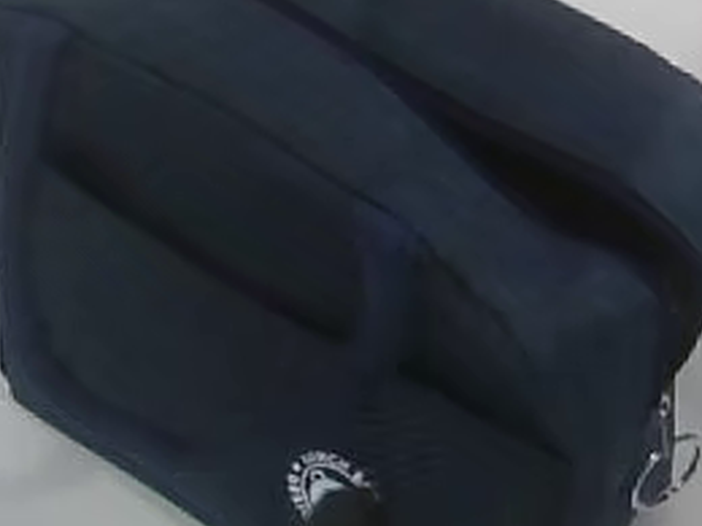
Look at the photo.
(1) Find the depth of the surface at [322, 381]. Answer in metres. Tell me briefly.
Solution: About 0.383 meters.
(2) Please tell me the depth of the surface at [168, 319] as seen from the camera. Answer in metres. Tell me briefly.
Solution: Its depth is about 0.411 meters.
(3) what is distance of the surface at [579, 519] to the camera
Answer in metres. Tell me briefly.
Solution: Approximately 0.362 meters.
(4) What depth does the camera see the surface at [122, 246] at in metres? Tell me briefly.
Solution: About 0.402 meters.
(5) Guess how far the surface at [557, 486] is from the lens. Answer in metres. Tell me briefly.
Solution: Maybe 0.352 meters.
